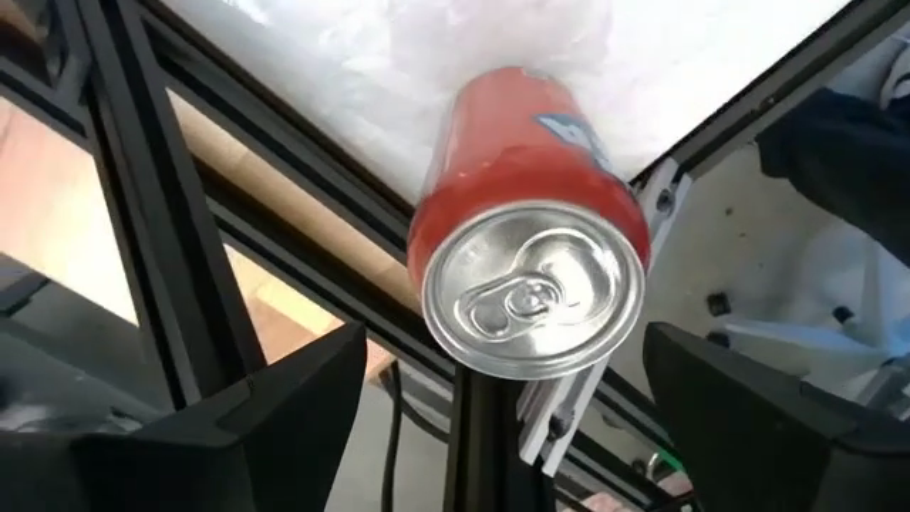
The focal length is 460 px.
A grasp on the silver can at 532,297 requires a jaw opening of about 5.7 centimeters.
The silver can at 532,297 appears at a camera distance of 12.0 centimeters.
